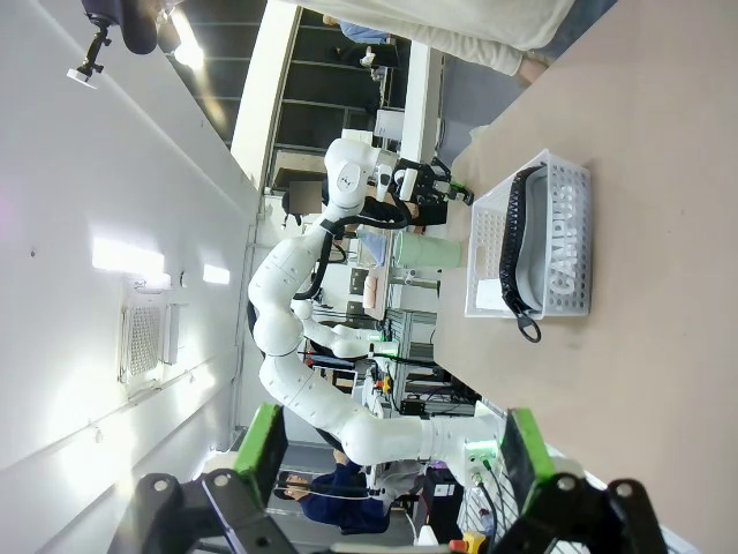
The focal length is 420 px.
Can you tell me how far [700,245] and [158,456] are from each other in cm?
475.5

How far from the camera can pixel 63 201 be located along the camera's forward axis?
8.564 ft

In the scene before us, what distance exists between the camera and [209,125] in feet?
17.172

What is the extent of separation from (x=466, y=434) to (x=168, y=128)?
4.524 metres

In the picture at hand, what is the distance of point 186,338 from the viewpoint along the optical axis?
4.758m

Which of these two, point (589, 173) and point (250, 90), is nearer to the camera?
point (589, 173)

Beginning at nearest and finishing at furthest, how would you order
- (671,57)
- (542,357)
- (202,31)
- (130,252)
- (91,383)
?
1. (671,57)
2. (542,357)
3. (91,383)
4. (130,252)
5. (202,31)

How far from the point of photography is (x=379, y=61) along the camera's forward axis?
15.800 feet

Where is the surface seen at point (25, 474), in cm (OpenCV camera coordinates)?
(-227.2, 124.5, 196.6)

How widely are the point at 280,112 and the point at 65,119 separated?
3.657 m

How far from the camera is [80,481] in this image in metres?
2.526

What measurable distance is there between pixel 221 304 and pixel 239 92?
9.996 feet

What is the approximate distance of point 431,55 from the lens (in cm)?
162.1

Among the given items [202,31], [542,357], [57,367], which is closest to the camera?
[542,357]

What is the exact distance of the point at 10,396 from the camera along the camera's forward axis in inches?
78.42

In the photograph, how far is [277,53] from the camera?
17.163 ft

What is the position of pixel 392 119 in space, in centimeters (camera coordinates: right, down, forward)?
(20.4, -116.6, 271.4)

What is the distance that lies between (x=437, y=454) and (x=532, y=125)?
0.849 meters

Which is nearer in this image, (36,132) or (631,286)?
(631,286)

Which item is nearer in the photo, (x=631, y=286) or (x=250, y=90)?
(x=631, y=286)

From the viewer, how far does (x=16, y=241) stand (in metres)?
2.122

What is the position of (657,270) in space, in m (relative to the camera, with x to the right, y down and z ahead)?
(0.328, -0.022, 0.389)

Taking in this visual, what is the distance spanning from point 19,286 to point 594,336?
3103 mm
